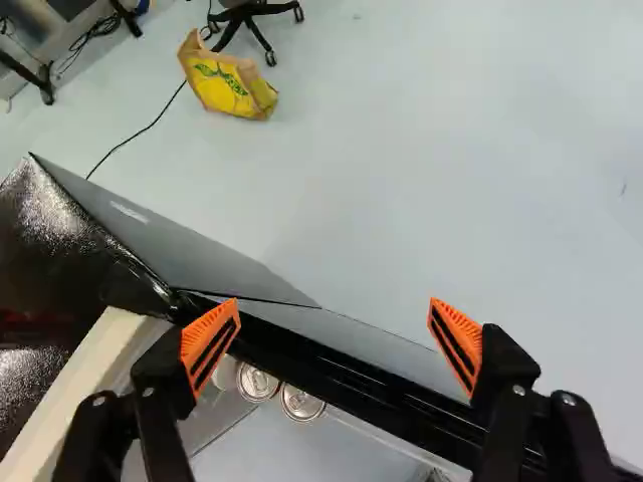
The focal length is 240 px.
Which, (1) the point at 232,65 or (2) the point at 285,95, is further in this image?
(2) the point at 285,95

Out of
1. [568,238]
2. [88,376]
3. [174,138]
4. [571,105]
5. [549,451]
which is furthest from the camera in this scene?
[174,138]

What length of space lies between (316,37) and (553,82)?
1.288 metres

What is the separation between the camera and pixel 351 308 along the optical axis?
983 millimetres

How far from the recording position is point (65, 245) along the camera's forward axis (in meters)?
0.297

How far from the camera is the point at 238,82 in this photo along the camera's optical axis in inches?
46.59

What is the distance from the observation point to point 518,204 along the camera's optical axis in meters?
0.981

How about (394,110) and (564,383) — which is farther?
(394,110)

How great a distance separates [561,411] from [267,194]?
1240mm

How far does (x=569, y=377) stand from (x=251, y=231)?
136.1 cm

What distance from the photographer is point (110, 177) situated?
1.445m

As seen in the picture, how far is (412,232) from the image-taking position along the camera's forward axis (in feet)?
3.353

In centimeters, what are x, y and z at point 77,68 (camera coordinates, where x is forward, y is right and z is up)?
(181.0, -202.9, 146.4)

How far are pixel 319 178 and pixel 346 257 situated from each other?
16.72 inches

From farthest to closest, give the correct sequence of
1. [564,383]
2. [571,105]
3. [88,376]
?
[571,105], [564,383], [88,376]

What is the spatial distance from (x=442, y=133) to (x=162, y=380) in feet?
4.374

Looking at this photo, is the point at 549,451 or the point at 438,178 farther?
the point at 438,178

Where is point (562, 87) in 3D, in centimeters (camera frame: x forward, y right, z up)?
(108.6, 108.2, 77.1)

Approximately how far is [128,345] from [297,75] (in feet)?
5.224

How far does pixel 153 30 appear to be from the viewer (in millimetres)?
1764

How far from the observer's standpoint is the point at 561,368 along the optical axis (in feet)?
2.650

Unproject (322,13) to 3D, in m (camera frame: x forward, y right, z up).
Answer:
(1.488, -0.061, 1.508)

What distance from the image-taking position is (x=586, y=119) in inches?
40.50
